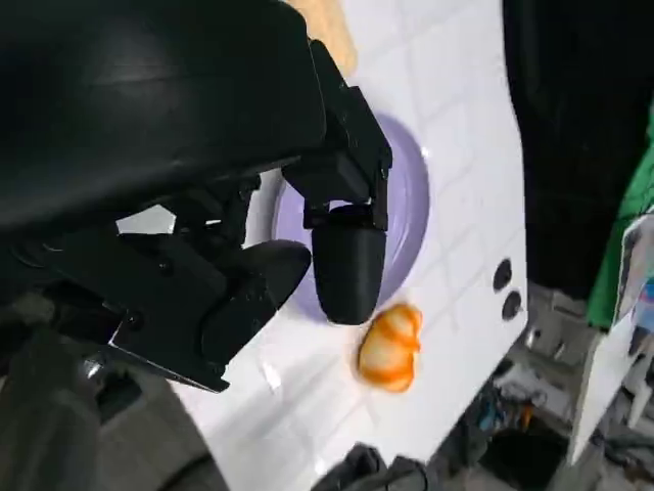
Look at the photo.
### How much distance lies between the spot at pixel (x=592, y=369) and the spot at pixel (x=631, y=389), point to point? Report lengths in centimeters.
209.8

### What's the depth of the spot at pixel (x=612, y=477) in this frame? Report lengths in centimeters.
412.0

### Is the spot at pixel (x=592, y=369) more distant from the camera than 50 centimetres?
Yes

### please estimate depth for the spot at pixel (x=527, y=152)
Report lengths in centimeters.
88.3

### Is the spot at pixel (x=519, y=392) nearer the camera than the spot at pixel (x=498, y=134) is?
No

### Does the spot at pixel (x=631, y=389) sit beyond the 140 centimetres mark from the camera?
Yes

